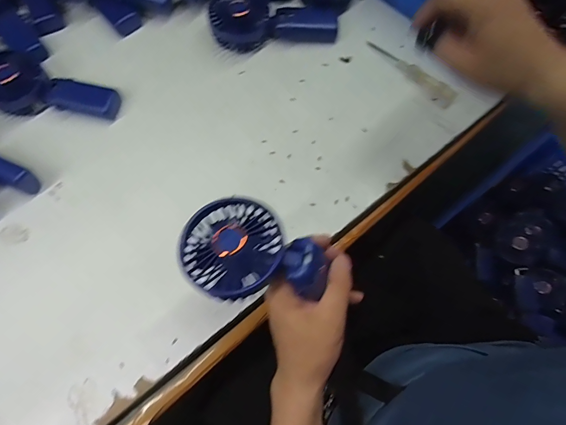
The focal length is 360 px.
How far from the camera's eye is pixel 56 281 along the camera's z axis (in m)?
0.43

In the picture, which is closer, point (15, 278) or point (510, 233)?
point (15, 278)

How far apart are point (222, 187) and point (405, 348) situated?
336mm

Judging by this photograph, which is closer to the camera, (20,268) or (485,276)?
(20,268)

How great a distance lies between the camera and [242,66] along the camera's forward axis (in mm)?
527

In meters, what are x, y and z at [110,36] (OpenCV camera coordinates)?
(-0.257, -0.261, 0.538)

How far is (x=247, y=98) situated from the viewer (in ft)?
1.66

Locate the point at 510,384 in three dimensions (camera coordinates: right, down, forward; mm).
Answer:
(219, 165, 346)

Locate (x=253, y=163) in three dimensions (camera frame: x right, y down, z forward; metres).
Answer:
(-0.038, -0.062, 0.460)

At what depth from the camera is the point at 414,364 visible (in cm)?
47.0

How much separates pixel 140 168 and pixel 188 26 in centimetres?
23.8

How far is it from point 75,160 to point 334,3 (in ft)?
1.46

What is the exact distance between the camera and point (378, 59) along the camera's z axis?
0.52 m

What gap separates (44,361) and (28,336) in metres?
0.04

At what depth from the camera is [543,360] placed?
36.0cm

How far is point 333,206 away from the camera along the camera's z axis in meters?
0.45

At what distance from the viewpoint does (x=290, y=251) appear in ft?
0.98

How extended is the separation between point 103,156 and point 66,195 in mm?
72

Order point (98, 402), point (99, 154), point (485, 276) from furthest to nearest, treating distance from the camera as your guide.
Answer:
point (485, 276) → point (99, 154) → point (98, 402)

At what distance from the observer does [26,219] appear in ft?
1.49

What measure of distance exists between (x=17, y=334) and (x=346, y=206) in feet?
1.37

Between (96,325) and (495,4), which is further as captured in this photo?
(96,325)

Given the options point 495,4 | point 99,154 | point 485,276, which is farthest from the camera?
point 485,276
